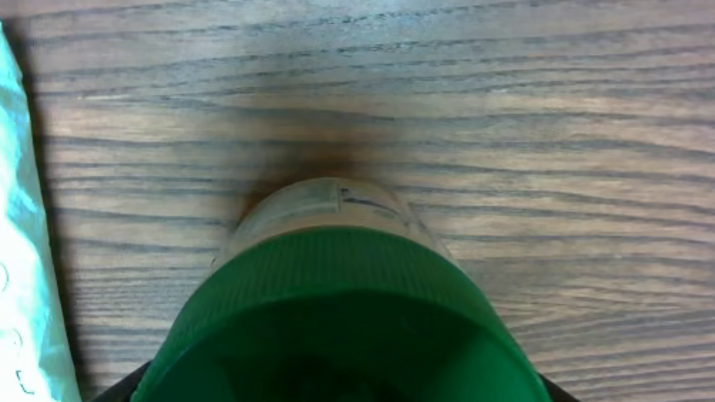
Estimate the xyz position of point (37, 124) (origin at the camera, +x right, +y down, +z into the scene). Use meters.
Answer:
(-0.093, -0.022, 0.131)

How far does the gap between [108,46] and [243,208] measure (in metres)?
0.06

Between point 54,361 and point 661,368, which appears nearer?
point 54,361

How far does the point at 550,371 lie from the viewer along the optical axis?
16.0 centimetres

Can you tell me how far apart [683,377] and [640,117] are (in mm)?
96

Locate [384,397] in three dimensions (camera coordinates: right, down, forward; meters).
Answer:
(0.004, 0.028, 0.064)

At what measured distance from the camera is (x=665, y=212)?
0.493ft

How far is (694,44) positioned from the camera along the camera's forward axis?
0.14 meters

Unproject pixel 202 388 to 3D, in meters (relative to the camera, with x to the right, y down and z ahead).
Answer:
(-0.021, 0.025, 0.061)

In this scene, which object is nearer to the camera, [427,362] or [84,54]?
[427,362]

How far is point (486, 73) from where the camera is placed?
0.14 meters

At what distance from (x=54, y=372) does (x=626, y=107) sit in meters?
0.19

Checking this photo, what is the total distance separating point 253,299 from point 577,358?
0.460 feet

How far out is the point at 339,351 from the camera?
0.203ft

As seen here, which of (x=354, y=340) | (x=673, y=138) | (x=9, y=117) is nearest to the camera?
(x=354, y=340)

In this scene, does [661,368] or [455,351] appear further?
[661,368]

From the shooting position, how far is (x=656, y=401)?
0.543ft

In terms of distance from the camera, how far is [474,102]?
138mm

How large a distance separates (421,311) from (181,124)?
0.10 metres

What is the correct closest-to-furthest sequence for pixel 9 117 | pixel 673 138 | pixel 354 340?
pixel 354 340, pixel 9 117, pixel 673 138

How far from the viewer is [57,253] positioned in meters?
0.14

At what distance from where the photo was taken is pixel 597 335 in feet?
0.52

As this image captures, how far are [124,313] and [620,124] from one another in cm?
16.6
